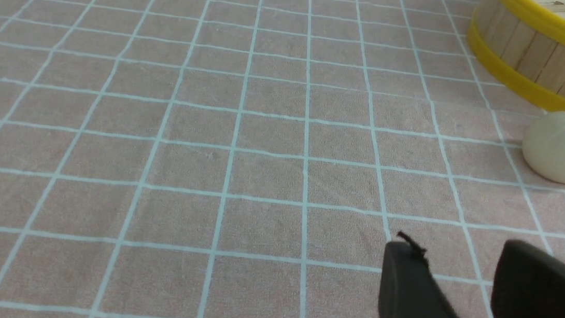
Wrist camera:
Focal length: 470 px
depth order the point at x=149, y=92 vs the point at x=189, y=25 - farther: point at x=189, y=25
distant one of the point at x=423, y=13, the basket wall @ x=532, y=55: point at x=423, y=13
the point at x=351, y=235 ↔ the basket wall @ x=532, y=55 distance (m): 0.231
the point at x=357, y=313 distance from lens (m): 0.240
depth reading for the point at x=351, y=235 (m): 0.276
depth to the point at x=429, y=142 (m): 0.355
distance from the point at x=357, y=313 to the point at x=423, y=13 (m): 0.384
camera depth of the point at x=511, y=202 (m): 0.320
